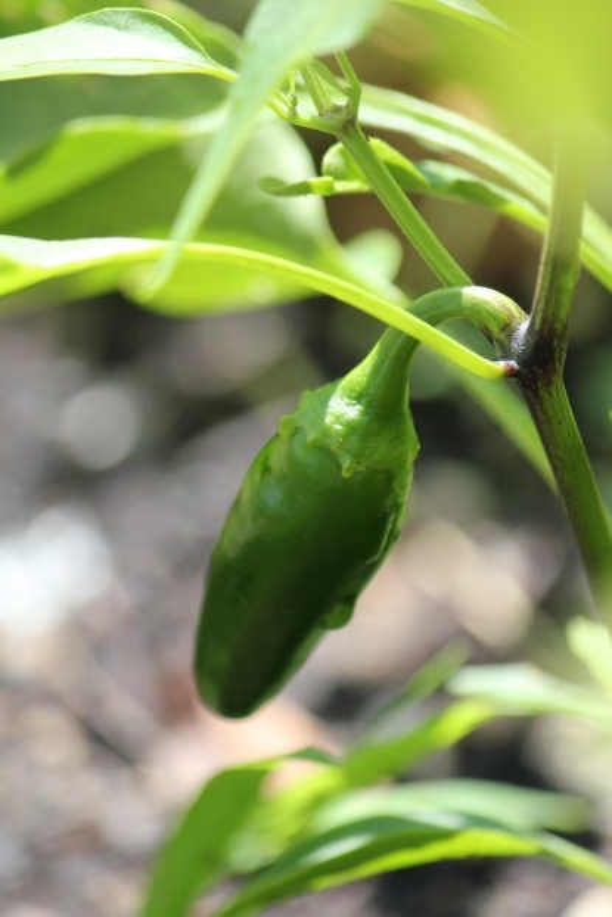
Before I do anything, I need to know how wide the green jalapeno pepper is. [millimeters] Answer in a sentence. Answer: Measured across, the green jalapeno pepper comes to 22mm.
